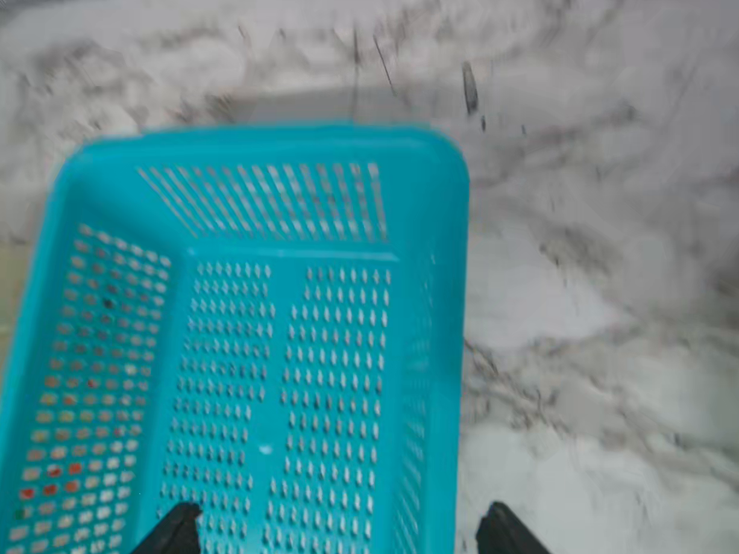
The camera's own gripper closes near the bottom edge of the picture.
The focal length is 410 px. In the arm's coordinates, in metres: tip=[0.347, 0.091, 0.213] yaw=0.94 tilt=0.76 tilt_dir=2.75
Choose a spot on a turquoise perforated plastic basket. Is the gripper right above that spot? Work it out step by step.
Turquoise perforated plastic basket: at (252, 350)
Where the gripper would land: (401, 462)
Error right in the picture ~ -0.117 m
Error up in the picture ~ 0.074 m
Picture right, in the arm's axes = (cos(yaw), sin(yaw)) = (cos(0.94), sin(0.94)) = (0.590, 0.808)
Picture up, in the arm's axes = (-sin(yaw), cos(yaw)) = (-0.808, 0.590)
Move = error right * picture right + error up * picture up = -0.117 * (0.590, 0.808) + 0.074 * (-0.808, 0.590) = (-0.129, -0.051) m
Goal = tip + move = (0.347, 0.091) + (-0.129, -0.051) = (0.218, 0.040) m
Length of the move = sqrt((-0.129)**2 + (-0.051)**2) = 0.139 m
Lined up (within 0.02 m)? 0.139 >= 0.02, so no
